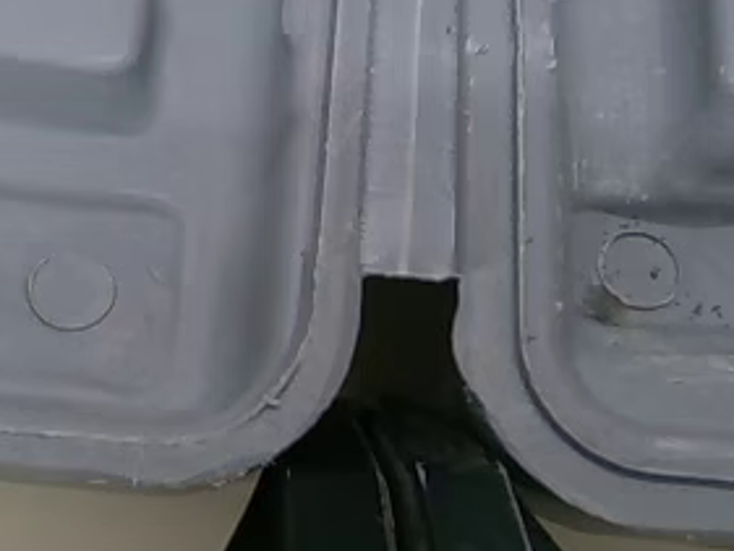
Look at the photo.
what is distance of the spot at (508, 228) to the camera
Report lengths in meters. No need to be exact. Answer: about 0.08 m
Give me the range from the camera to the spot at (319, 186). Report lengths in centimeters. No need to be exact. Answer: about 8 cm
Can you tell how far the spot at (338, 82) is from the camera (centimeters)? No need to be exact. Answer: about 9 cm
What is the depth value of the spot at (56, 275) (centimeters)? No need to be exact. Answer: about 9 cm
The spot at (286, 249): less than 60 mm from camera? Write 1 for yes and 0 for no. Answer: 0
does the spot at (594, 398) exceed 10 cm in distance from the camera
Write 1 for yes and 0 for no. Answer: 0
